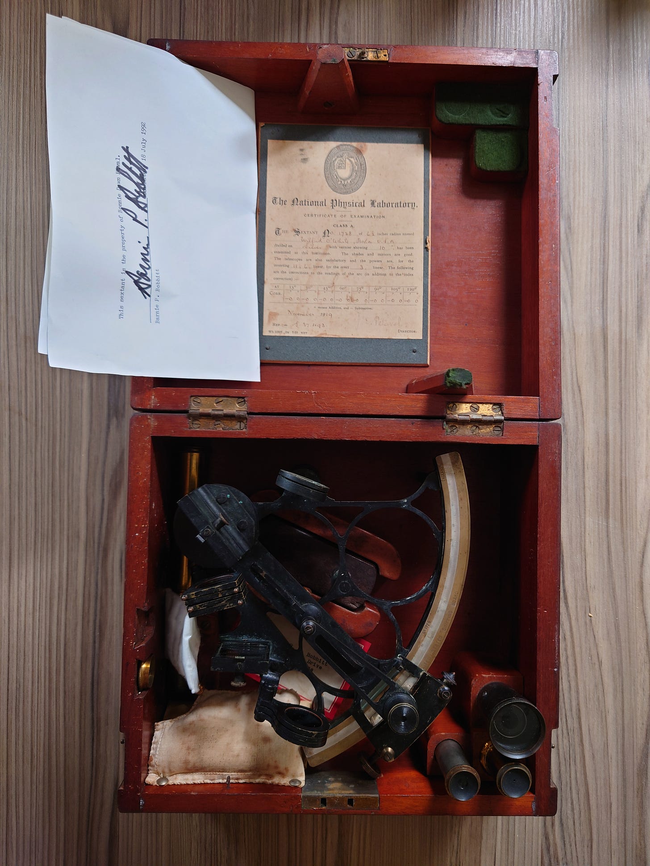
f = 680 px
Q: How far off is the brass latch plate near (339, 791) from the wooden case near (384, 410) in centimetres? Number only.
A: 24.0
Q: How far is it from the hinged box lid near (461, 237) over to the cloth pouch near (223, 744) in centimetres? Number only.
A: 37.5
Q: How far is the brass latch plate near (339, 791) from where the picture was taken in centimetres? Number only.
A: 42.4
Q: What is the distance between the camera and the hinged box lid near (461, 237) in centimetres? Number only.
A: 47.9
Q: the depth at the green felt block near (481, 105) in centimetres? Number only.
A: 46.1
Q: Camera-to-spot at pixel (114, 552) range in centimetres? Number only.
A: 52.1
